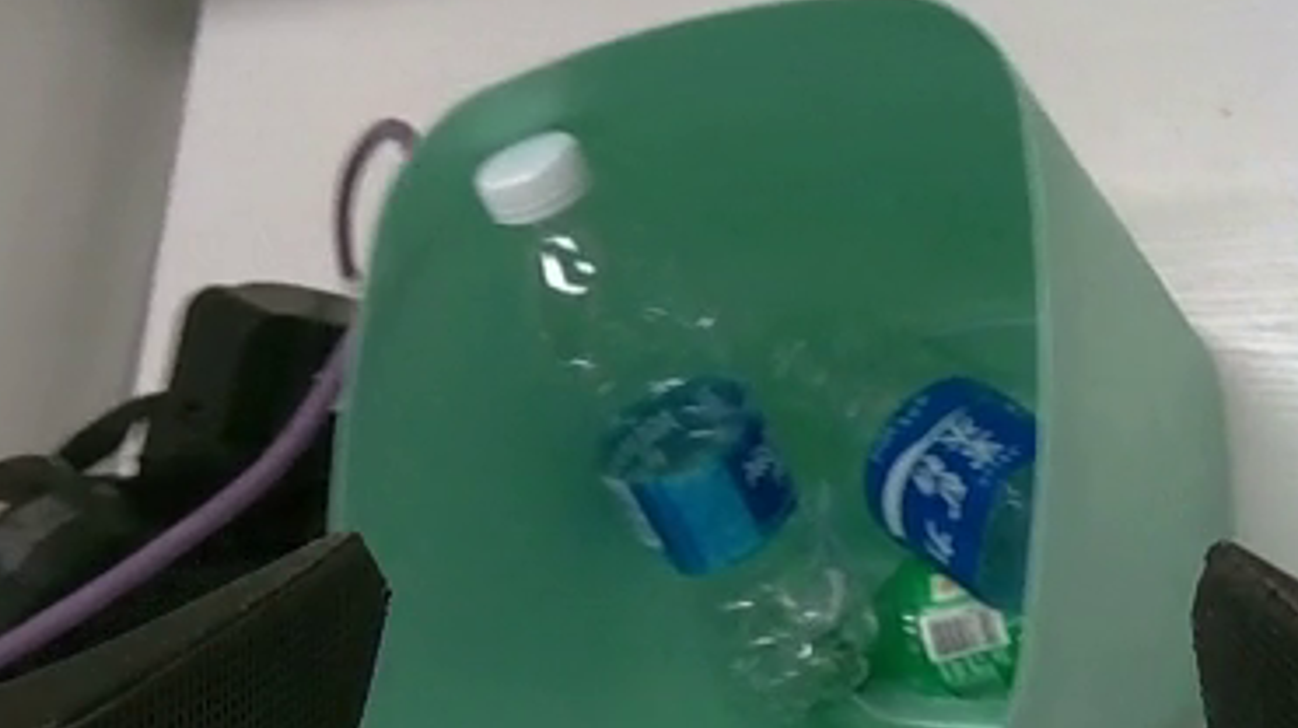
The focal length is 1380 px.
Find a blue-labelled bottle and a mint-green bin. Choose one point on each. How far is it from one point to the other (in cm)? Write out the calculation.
Blue-labelled bottle: pixel (687, 460), depth ≈ 44.3 cm
Mint-green bin: pixel (844, 155), depth ≈ 42.4 cm
Offset across the image ≈ 10.7 cm
Depth offset = 44.3 - 42.4 = 1.9 cm
Distance = √(offset across the image² + depth offset²) = √(10.7² + 1.9²) = 10.9 cm
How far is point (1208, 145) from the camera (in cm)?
55.3
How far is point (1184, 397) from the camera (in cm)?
44.6
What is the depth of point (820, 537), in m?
0.54
